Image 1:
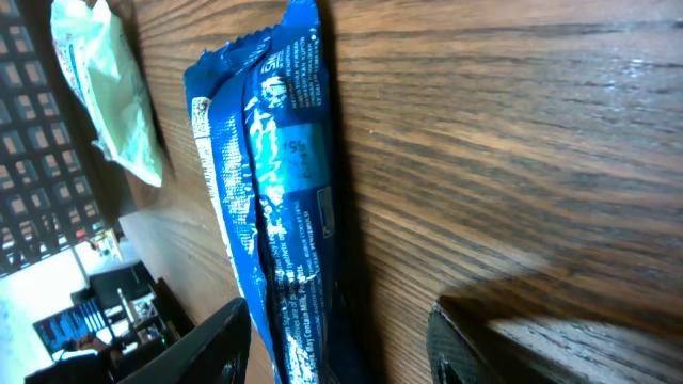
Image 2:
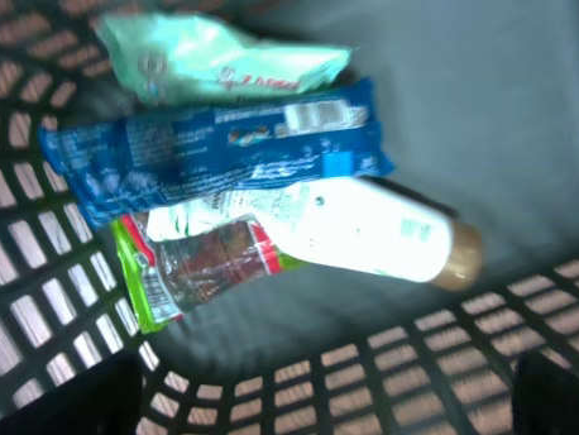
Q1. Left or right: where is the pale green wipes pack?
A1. Left

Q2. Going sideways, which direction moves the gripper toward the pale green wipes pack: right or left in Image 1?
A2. Left

